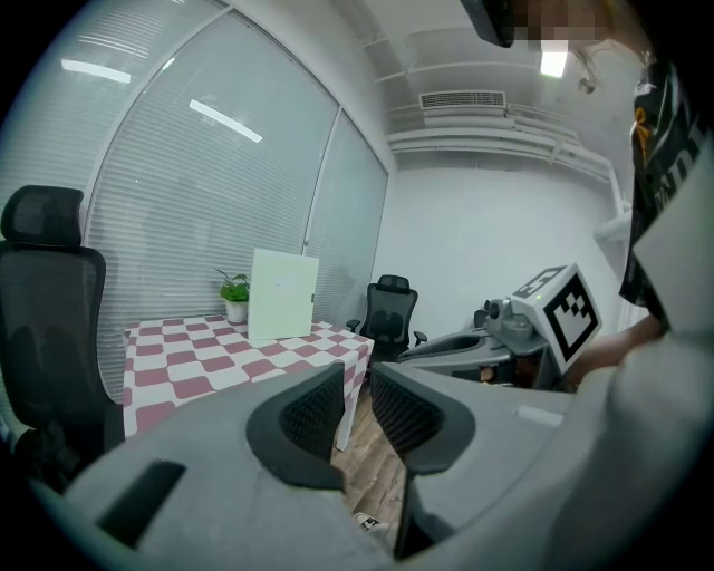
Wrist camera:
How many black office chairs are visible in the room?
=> Two
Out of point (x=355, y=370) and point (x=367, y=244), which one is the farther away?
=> Point (x=367, y=244).
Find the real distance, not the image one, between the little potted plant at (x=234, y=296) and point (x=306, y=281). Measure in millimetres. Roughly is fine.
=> About 325 millimetres.
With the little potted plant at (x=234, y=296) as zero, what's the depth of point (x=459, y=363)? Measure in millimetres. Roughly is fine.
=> About -496 millimetres.
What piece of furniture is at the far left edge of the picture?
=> A black mesh office chair
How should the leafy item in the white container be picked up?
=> Grip it gently by the container and keep it upright, without squeezing the leaves.
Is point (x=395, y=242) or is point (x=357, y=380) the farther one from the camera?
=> Point (x=395, y=242).
